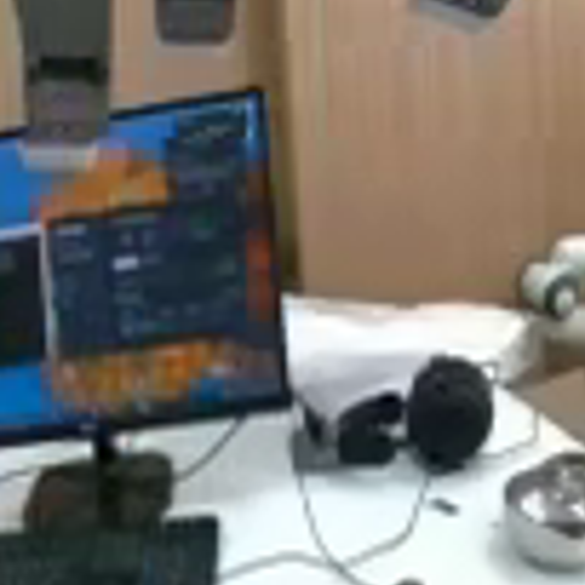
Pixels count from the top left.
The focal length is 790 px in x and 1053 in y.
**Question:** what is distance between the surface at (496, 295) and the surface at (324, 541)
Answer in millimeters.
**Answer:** The 3D distance between the surface at (496, 295) and the surface at (324, 541) comes to 1959 millimetres.

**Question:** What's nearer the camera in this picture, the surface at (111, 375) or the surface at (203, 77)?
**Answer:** Between the surface at (111, 375) and the surface at (203, 77), the one closer to the camera is the surface at (111, 375).

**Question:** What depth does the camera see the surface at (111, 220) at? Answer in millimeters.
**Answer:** The estimated depth of the surface at (111, 220) from the camera is 1022 millimetres.

